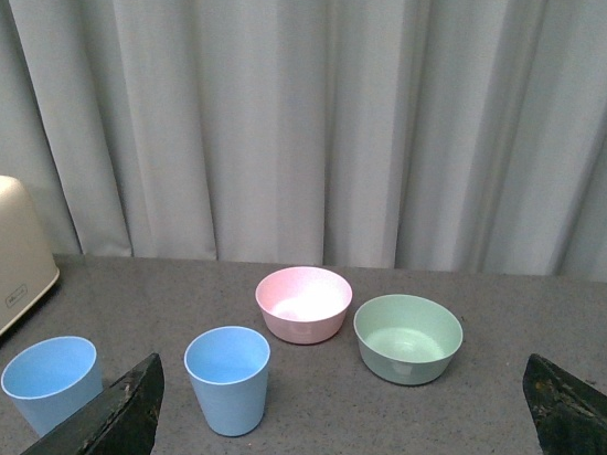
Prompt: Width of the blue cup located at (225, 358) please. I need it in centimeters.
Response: 6.5 centimeters

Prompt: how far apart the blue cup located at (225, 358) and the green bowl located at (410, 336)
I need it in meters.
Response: 0.232 meters

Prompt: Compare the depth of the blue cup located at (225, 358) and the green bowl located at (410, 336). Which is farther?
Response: The green bowl

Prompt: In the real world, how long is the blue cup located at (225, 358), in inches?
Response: 4.0 inches

